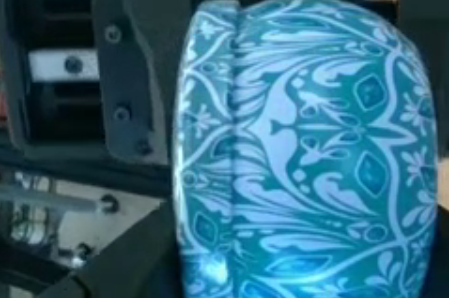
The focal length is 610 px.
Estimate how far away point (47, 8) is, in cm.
19.8
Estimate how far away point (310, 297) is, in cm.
8.5
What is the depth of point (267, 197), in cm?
8.3
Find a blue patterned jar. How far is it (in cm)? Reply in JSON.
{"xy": [307, 139], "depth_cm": 8.4}
